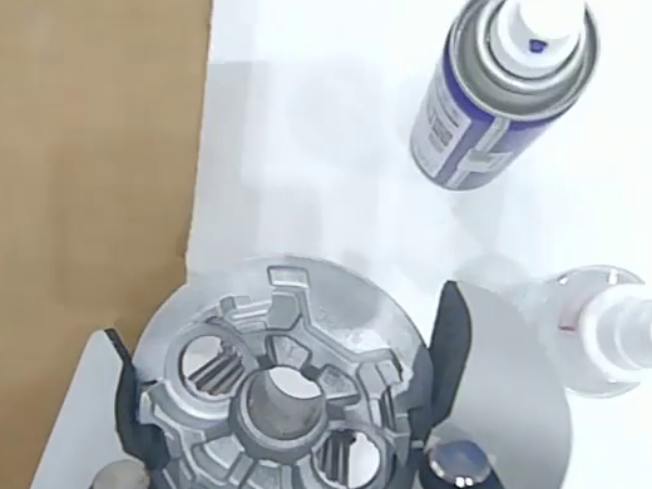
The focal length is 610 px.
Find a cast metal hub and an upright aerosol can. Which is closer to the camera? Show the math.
Cast metal hub: at (275, 446), depth ≈ 11.1 cm
Upright aerosol can: at (507, 83), depth ≈ 16.7 cm
Depths: 11.1 < 16.7
Closer to the camera: cast metal hub
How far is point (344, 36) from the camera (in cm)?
26.8
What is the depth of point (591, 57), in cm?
16.8
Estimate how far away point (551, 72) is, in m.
0.162
